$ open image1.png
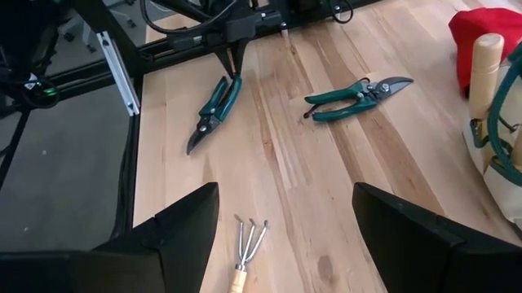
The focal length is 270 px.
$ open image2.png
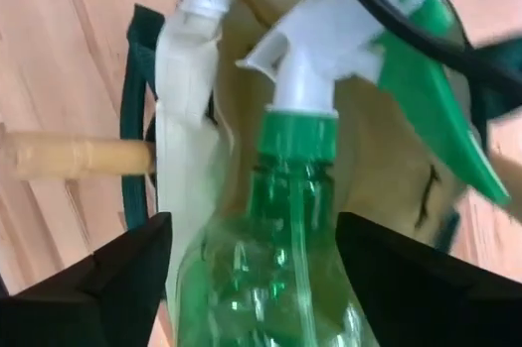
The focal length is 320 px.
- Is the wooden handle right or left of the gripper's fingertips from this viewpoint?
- Left.
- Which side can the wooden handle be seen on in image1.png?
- Right.
